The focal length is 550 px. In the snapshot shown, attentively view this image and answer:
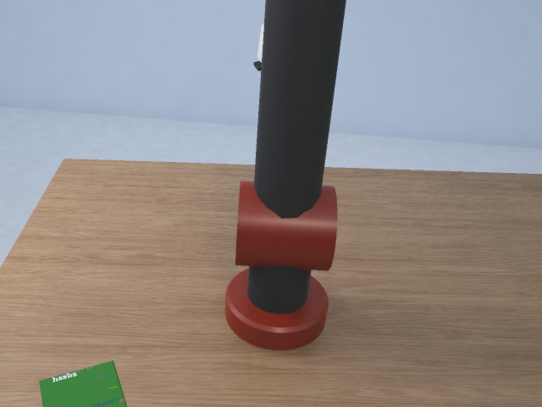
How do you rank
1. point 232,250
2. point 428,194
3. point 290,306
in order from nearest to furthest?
point 290,306 → point 232,250 → point 428,194

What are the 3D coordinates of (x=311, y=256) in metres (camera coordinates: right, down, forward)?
(0.042, 0.055, 0.577)

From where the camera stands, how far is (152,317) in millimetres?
659

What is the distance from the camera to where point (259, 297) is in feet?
2.06

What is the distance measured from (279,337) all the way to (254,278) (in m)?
0.07

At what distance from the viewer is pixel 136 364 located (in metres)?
0.59

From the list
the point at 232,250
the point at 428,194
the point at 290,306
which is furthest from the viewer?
the point at 428,194

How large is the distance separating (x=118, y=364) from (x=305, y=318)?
0.21 meters

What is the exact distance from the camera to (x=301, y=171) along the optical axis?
54.2cm

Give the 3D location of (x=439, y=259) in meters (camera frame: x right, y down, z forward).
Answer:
(0.242, 0.080, 0.809)

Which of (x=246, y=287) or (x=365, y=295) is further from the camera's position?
(x=365, y=295)

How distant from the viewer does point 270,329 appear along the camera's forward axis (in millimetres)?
612

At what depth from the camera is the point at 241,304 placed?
64.0 centimetres

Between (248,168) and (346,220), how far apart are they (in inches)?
8.93

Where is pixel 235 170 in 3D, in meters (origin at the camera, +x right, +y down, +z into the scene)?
(-0.066, -0.059, 0.998)

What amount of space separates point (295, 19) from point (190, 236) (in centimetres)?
41.9

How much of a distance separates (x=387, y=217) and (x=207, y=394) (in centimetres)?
45.1

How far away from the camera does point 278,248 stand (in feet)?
1.87

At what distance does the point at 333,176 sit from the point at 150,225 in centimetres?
35.4

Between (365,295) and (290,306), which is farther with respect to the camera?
(365,295)

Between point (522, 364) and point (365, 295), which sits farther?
point (365, 295)

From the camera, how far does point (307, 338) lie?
632mm

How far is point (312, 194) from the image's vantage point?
56.3 cm
